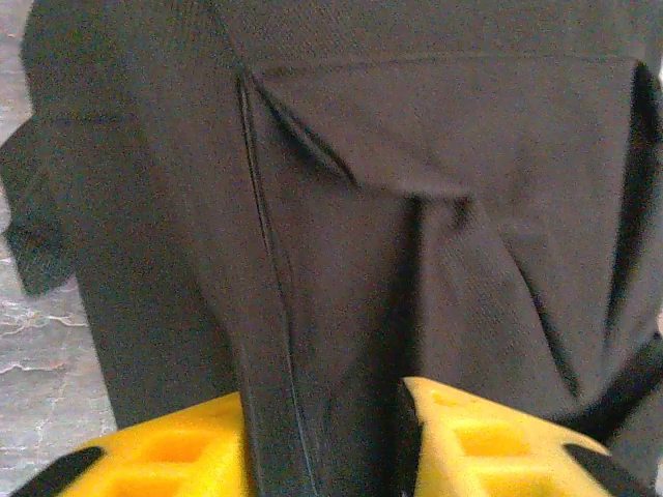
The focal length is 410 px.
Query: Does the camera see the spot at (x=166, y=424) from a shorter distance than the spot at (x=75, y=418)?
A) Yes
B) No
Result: A
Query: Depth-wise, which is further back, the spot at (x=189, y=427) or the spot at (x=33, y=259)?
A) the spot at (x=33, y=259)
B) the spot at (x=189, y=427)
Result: A
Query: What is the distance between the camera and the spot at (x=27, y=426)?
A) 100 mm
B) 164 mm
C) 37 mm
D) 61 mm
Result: B
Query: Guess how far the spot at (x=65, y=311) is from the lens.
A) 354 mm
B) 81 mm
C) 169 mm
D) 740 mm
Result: C
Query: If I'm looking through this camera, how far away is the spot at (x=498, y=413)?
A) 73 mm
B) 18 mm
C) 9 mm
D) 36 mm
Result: A
